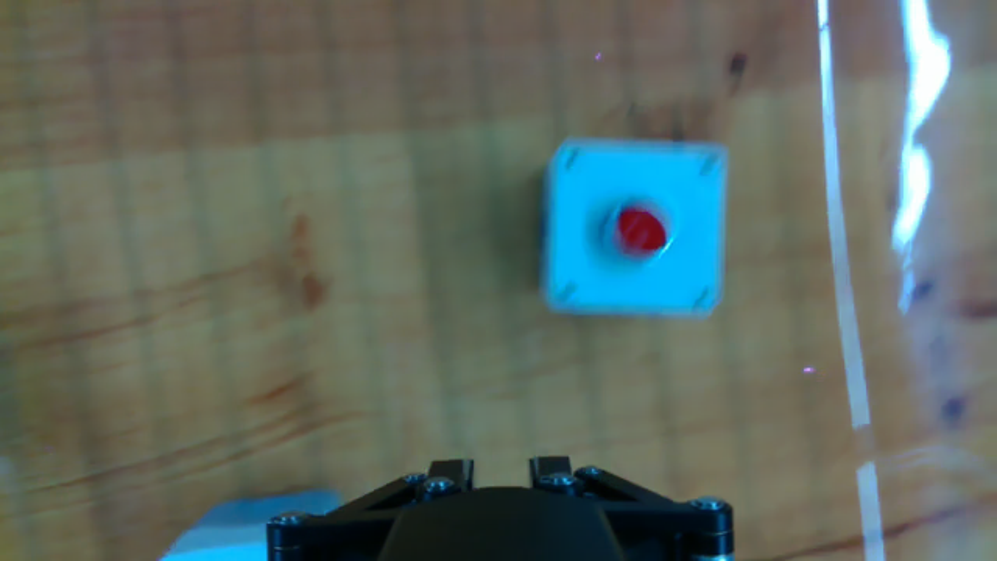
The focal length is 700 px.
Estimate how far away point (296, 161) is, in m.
0.384
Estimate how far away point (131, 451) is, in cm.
39.1
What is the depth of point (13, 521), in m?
0.391
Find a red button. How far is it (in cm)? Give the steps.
Position in the image: (642, 234)
Opposite edges: (616, 231), (665, 231)
Size in the image = 665 - 616 = 49 px
Actual size ≈ 2.1 cm
Depth = focal length · actual size / size in the image = 700 · 2.1 / 49 = 30.0 cm
